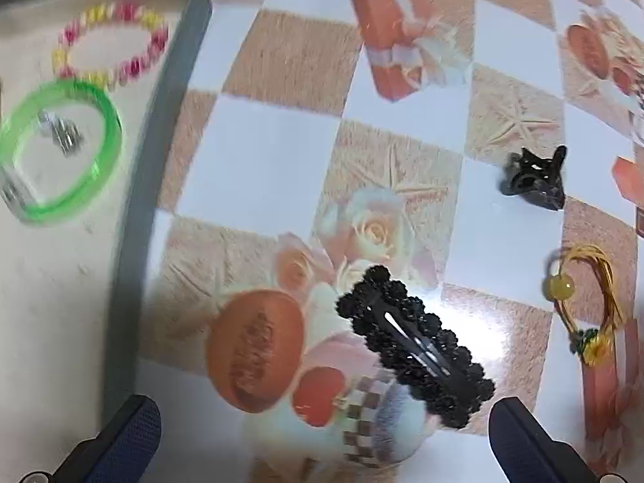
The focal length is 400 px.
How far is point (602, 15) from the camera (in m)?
0.21
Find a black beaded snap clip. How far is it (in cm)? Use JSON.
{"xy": [413, 344], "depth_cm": 16.5}
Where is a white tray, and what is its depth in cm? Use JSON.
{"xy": [11, 346], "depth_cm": 15.2}
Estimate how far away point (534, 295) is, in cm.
18.0
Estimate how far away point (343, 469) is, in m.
0.16
